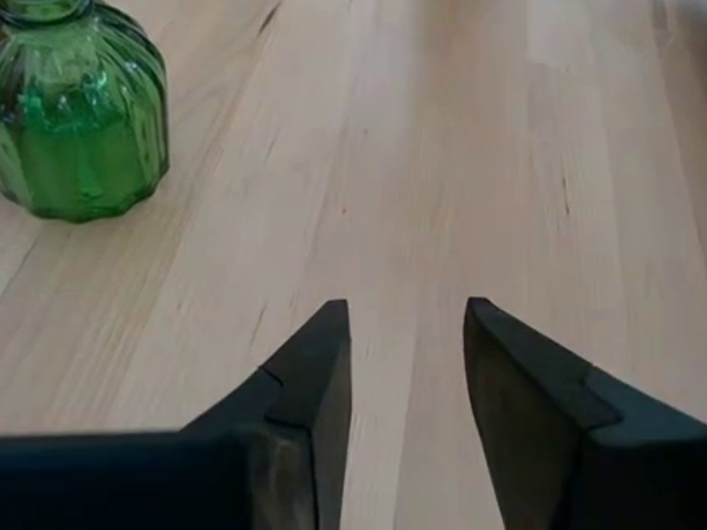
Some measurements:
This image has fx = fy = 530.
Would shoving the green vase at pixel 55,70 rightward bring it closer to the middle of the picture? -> yes
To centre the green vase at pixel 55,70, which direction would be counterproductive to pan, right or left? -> right
